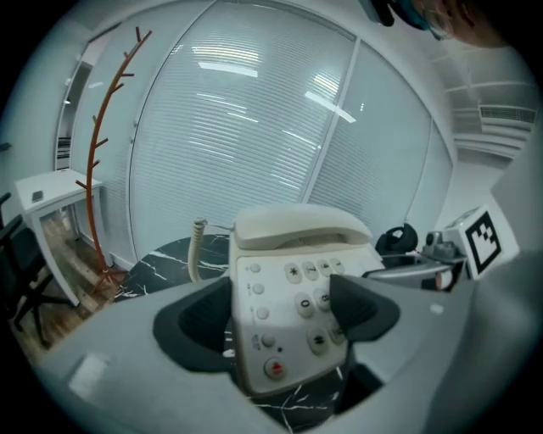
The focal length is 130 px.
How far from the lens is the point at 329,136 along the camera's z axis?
621 mm

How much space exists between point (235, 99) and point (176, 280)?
84.0cm

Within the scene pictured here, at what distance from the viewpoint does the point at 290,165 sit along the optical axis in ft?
2.207

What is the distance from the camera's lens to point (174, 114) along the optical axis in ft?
1.554

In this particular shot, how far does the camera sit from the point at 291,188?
71.8cm

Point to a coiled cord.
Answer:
(197, 246)

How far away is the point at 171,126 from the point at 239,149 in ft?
1.361

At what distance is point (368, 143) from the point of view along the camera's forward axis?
659 millimetres

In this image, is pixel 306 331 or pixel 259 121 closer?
pixel 306 331

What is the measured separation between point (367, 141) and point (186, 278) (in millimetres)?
1185

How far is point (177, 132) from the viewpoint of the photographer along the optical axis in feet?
1.696

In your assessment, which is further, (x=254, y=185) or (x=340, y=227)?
(x=254, y=185)

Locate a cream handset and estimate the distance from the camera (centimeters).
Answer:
(296, 227), 10.6 centimeters

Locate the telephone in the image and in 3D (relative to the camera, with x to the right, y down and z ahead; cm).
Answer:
(289,254), at (1.4, 3.4, 10.8)

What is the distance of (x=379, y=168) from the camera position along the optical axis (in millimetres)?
728

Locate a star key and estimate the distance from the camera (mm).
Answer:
[293,271], 100 mm

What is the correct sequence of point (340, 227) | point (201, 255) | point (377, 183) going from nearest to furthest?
1. point (340, 227)
2. point (201, 255)
3. point (377, 183)

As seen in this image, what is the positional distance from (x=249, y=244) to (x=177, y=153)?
2.522 ft

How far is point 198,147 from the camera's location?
0.568 meters

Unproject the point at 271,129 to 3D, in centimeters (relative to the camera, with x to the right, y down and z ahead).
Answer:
(-1.0, -45.5, 59.2)

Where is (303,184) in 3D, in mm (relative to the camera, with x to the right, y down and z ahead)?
(170, -185, 718)

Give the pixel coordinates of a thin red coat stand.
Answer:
(92, 159)

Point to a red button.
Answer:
(273, 369)
